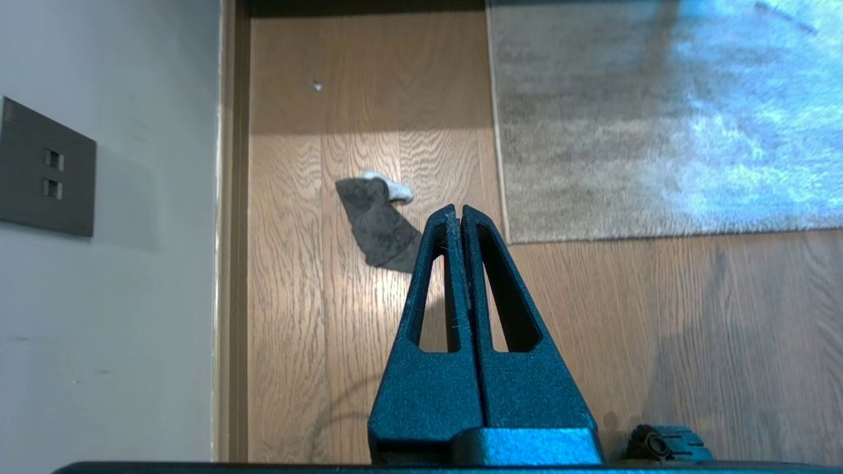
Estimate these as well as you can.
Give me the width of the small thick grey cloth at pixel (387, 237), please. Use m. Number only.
0.073

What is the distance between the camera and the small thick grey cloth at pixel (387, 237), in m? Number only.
0.619

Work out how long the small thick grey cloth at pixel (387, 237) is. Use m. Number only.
0.154

